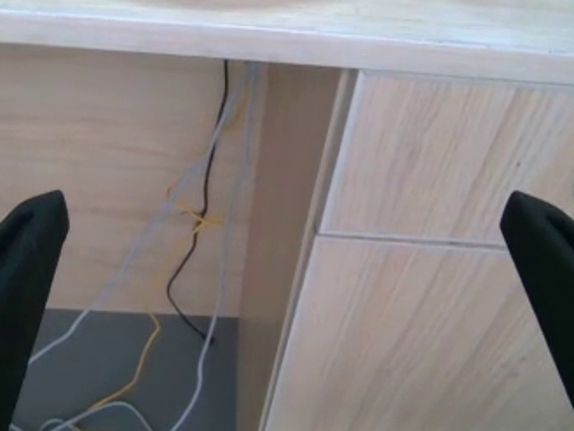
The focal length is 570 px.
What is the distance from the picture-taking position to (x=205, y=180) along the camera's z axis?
0.977m

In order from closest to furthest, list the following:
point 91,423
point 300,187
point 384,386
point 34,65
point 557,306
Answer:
point 557,306, point 300,187, point 384,386, point 34,65, point 91,423

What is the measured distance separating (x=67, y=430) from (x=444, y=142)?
38.40 inches

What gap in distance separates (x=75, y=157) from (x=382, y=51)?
74.6cm

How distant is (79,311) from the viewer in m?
1.215

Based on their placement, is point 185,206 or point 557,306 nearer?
point 557,306

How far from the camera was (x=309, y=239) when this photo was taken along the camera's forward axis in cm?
42.9

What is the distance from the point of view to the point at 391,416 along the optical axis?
23.78 inches

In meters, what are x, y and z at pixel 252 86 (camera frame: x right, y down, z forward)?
(-0.056, -0.187, 0.847)

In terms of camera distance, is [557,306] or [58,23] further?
[58,23]

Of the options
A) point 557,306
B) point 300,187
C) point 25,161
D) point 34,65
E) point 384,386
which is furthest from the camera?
point 25,161

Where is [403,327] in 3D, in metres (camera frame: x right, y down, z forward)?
(0.097, 0.097, 0.500)

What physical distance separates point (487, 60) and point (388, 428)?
43.5 centimetres

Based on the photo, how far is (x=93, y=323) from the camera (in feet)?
3.926

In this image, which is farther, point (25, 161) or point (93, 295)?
point (93, 295)

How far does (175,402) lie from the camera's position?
3.668 ft

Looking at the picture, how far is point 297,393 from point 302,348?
0.077m

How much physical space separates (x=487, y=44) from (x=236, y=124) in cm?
61.2

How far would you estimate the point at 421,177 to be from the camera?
392 millimetres

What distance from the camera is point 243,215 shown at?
1.036 m

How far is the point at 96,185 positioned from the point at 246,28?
2.466 feet

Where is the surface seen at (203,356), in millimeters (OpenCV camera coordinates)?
(-181, 298, 1184)

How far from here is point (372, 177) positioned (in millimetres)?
389
